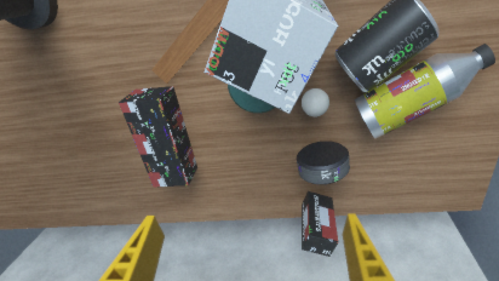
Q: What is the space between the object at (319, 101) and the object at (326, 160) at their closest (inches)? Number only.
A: 2.3
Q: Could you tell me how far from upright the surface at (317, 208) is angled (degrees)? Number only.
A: 0
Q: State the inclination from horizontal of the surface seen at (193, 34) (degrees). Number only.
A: 0
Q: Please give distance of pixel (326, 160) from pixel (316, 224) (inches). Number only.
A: 4.7
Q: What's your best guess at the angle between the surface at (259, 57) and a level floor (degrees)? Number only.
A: 0
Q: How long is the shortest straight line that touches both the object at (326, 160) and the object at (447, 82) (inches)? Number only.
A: 1.8
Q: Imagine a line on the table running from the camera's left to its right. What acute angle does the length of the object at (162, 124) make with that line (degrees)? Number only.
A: 81
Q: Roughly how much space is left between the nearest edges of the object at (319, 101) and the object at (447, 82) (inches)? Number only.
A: 1.5
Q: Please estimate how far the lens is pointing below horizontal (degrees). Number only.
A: 59
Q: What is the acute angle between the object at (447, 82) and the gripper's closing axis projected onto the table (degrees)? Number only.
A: 34
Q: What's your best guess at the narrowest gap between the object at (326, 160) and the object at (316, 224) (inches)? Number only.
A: 2.9
